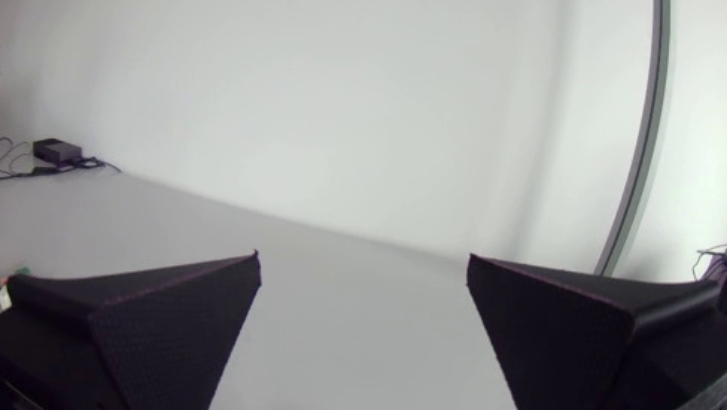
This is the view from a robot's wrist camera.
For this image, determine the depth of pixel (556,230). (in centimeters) 85.1
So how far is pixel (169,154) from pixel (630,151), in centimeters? 138.8
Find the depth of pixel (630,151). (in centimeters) 75.8
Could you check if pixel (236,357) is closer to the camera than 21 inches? Yes
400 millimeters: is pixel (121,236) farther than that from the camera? Yes
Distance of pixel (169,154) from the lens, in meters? 0.911
